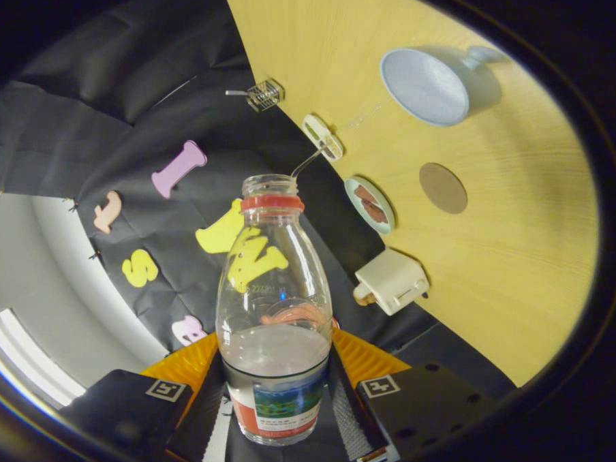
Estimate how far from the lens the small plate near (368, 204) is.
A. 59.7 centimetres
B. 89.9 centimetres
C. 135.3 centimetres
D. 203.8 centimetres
A.
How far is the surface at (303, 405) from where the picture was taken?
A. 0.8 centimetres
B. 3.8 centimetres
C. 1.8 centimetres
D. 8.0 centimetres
D.
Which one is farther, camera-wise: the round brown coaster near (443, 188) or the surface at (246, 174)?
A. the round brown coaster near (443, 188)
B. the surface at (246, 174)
B.
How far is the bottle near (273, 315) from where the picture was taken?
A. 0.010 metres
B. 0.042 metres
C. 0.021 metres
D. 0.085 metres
D.
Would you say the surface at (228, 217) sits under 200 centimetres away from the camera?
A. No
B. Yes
B.
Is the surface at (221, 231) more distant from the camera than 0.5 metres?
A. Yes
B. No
A.
